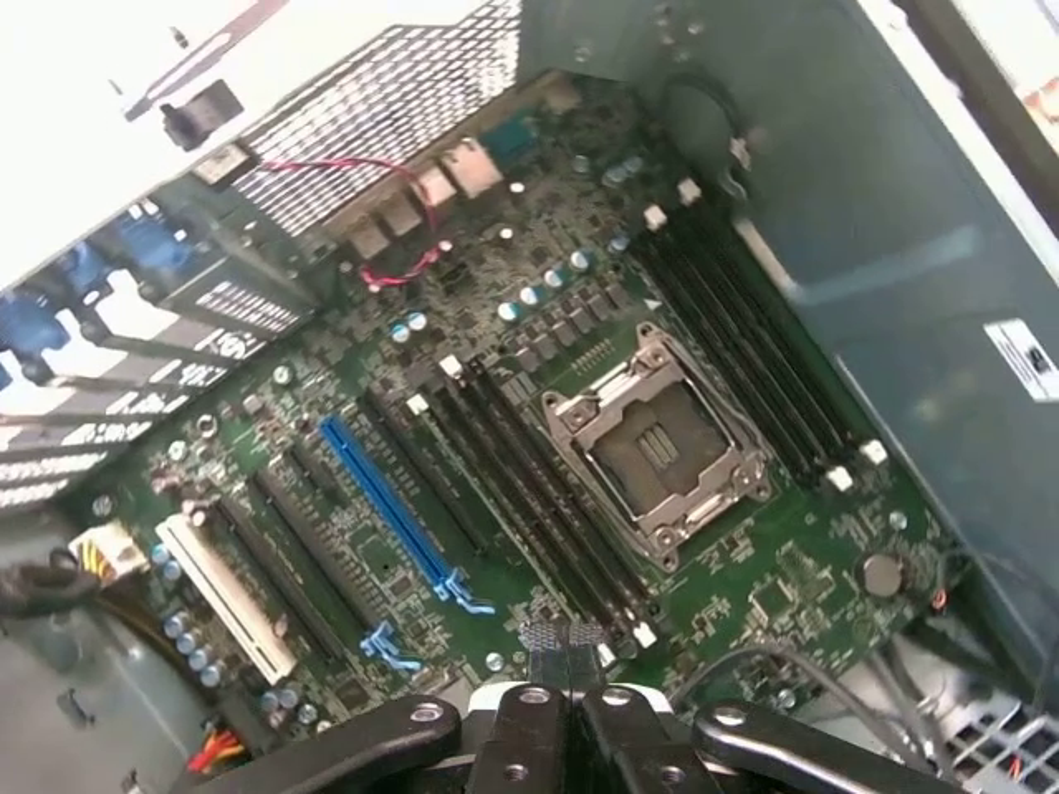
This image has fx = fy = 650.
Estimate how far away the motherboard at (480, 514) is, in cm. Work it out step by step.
Physical size ≈ 32.4 cm
Edges: (217, 692), (786, 308)
Size in pixels = √((786 − 217)² + (692 − 308)²) = 686 px
Distance = focal length × physical size ÷ size in pixels = 650 × 32.4 ÷ 686 = 30.7 cm
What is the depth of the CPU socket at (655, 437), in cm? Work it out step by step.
Physical size ≈ 8.4 cm
Edges: (608, 375), (715, 515)
Size in pixels = √((715 − 608)² + (515 − 375)²) = 176 px
Distance = focal length × physical size ÷ size in pixels = 650 × 8.4 ÷ 176 = 31.0 cm
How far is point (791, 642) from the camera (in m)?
0.316
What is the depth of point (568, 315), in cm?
31.0
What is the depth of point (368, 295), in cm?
30.7
